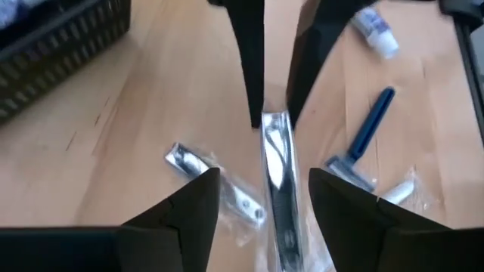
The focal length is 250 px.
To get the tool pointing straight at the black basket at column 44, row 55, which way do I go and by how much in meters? left by 0.128 and up by 0.053
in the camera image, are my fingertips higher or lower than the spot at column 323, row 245 higher
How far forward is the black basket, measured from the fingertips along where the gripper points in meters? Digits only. 0.054
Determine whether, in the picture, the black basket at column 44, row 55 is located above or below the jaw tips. above
